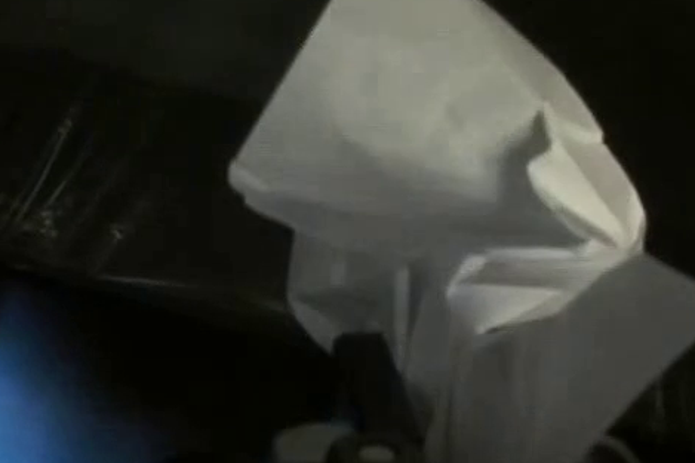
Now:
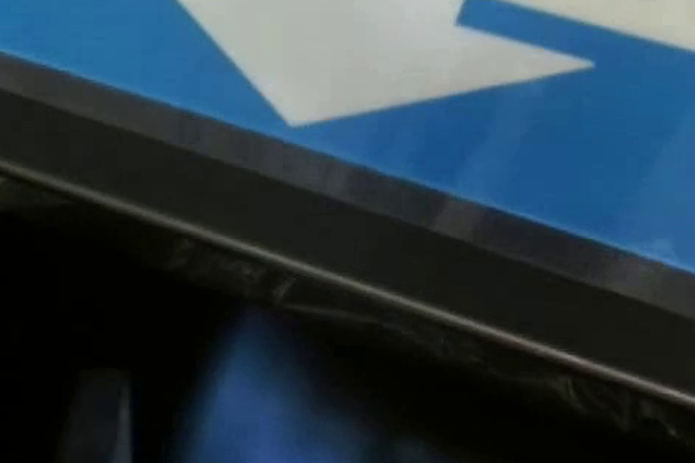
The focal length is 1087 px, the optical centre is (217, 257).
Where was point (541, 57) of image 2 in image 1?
out of view
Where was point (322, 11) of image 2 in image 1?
out of view
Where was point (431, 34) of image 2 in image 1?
out of view
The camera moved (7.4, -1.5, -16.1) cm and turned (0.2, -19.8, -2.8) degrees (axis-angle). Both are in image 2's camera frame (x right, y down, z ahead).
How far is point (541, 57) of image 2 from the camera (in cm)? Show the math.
Match in image 1: out of view, so can't triangulate
Depth ≈ 20.2 cm
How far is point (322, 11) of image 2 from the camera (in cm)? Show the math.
Match in image 1: out of view, so can't triangulate
Depth ≈ 21.3 cm
